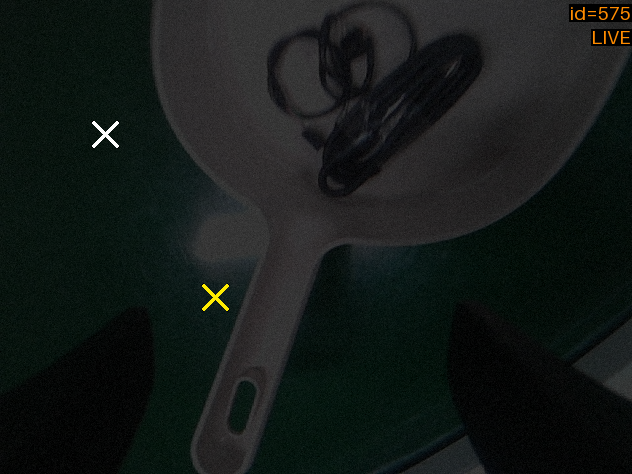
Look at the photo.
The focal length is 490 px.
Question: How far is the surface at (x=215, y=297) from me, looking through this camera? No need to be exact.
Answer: 13in or so.

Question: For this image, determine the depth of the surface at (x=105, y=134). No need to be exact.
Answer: Close to 13in.

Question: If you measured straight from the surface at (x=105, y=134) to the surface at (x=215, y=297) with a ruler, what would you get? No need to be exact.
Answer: Close to 5in.

